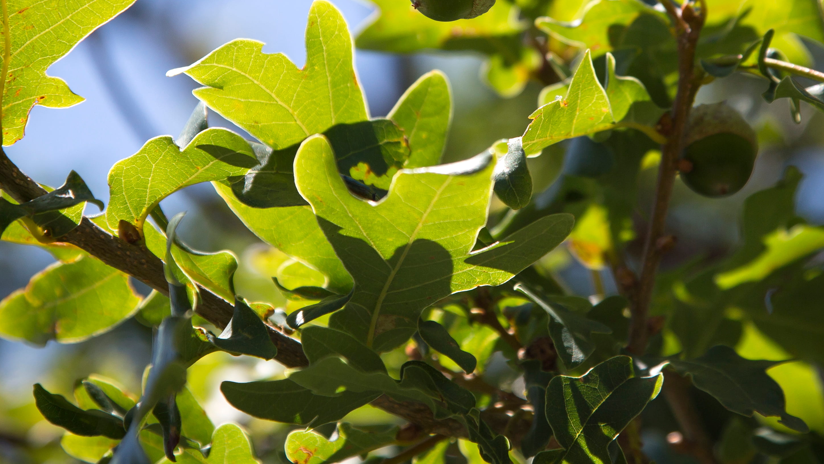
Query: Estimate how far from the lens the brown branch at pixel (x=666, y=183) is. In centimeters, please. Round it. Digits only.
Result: 24
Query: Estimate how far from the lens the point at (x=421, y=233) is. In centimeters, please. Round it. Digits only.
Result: 21
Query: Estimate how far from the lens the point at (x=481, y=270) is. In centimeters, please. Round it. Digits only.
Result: 22
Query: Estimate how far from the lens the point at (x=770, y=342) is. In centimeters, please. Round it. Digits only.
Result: 29
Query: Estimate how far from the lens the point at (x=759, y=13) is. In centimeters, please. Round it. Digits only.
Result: 26
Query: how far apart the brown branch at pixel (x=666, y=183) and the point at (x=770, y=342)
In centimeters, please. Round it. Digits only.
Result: 6
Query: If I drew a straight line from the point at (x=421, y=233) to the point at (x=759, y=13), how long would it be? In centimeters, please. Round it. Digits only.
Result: 9
